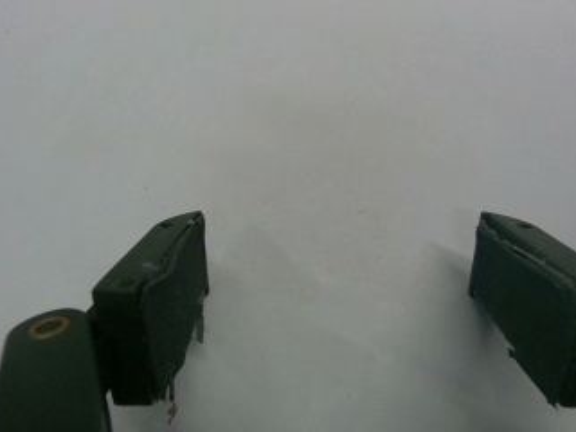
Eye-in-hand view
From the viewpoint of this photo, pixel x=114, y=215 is 5.1 inches away.
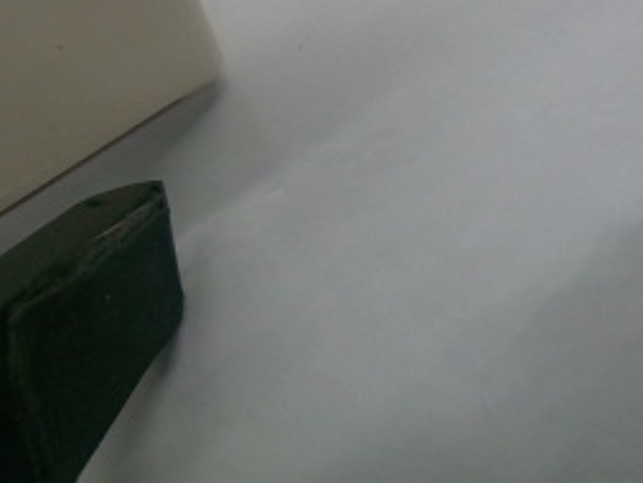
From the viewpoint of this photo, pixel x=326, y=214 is 4.0 inches away.
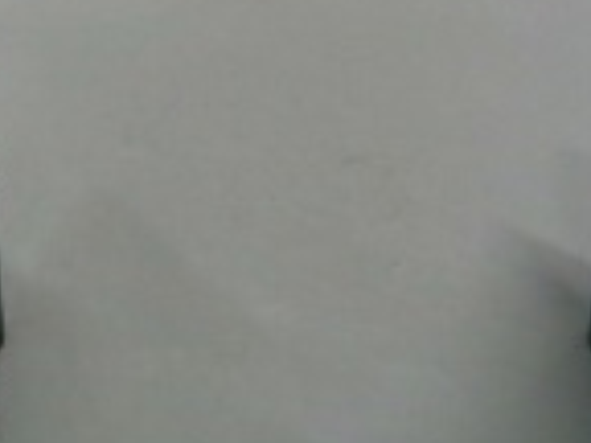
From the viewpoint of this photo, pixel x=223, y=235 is 5.0 inches away.
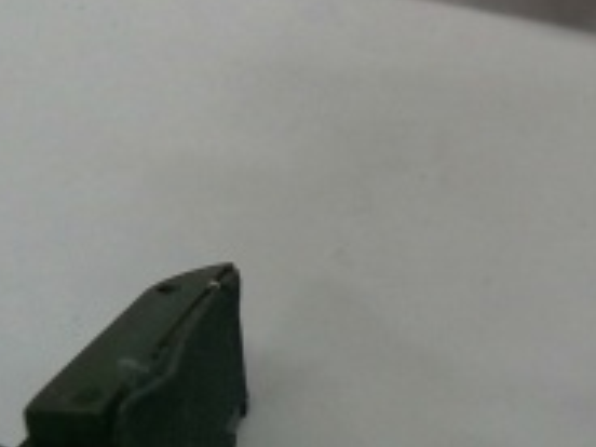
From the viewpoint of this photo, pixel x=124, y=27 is 6.4 inches away.
